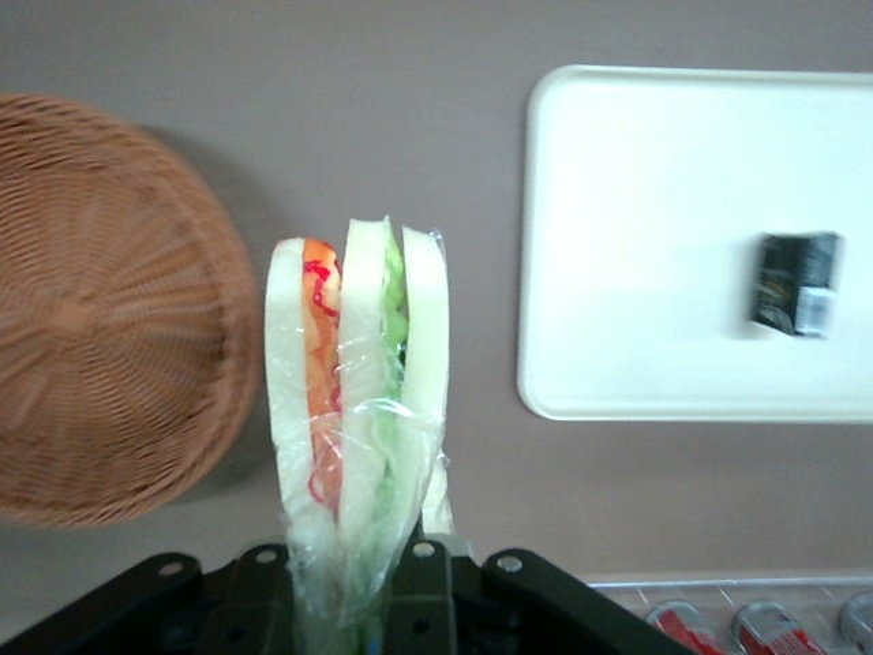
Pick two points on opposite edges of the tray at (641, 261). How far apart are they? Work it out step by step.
Actual size ≈ 27.4 cm
Edges: (694, 421), (699, 69)
Apparent size = sqrt((699 - 694)^2 + (421 - 69)^2) = 352 px
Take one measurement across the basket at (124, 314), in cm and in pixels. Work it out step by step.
Actual size ≈ 26.9 cm
Edges: (130, 126), (130, 517)
Apparent size = 517 - 126 = 391 px
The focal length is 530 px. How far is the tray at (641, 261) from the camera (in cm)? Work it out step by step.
Distance from the camera = focal length * actual size / apparent size = 530 * 27.4 / 352 = 41.3 cm
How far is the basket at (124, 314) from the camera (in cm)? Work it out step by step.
Distance from the camera = focal length * actual size / apparent size = 530 * 26.9 / 391 = 36.5 cm
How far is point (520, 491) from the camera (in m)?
0.446
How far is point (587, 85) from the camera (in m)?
0.388
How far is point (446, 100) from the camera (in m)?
0.388
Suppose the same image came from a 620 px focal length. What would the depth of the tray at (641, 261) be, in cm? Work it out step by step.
Distance from the camera = focal length * actual size / apparent size = 620 * 27.4 / 352 = 48.3 cm
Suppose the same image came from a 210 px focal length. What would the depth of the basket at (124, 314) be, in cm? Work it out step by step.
Distance from the camera = focal length * actual size / apparent size = 210 * 26.9 / 391 = 14.4 cm
